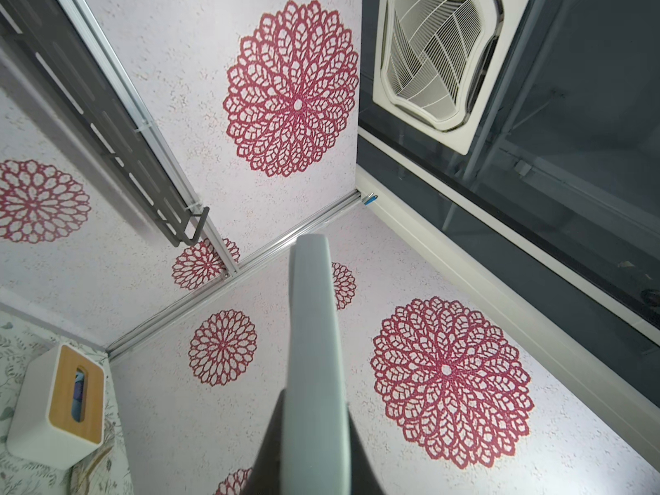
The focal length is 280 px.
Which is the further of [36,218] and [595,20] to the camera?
[595,20]

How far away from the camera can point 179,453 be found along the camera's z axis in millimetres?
670

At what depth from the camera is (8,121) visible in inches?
15.39

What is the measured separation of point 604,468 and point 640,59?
2.093 m

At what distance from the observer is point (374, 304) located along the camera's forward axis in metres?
0.855

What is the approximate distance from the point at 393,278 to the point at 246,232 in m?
0.484

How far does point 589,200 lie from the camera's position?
1.882m

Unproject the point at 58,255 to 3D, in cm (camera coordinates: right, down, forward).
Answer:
(-58.6, 1.7, 55.5)

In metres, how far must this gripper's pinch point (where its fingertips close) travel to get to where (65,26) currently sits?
0.545

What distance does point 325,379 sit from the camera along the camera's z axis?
6.5 cm

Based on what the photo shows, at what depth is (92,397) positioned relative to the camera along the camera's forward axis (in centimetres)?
51.8

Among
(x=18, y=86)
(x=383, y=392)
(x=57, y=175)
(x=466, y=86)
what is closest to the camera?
(x=18, y=86)

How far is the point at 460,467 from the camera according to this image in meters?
0.645

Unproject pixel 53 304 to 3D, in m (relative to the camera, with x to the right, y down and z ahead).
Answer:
(-0.660, 0.128, 0.611)

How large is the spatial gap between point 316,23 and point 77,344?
90.3cm

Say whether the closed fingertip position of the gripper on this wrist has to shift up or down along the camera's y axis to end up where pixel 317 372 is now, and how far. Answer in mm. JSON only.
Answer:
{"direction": "up", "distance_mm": 22}

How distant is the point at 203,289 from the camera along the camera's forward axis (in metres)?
0.881

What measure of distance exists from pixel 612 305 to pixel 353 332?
176.0cm

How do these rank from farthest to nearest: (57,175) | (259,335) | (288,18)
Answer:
1. (259,335)
2. (288,18)
3. (57,175)

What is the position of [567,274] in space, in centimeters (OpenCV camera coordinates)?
(142.7, 15.2, 179.0)

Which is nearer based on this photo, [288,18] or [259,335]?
[288,18]

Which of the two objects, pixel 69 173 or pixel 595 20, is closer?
pixel 69 173

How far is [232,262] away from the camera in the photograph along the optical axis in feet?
2.805

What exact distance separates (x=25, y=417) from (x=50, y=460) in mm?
82

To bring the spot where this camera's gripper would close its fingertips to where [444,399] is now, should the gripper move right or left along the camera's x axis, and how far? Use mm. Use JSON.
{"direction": "right", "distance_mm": 290}

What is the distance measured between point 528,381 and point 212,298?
2.979 feet

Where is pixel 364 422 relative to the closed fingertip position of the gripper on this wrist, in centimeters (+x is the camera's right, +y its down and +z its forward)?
(9.0, 35.5, 60.2)
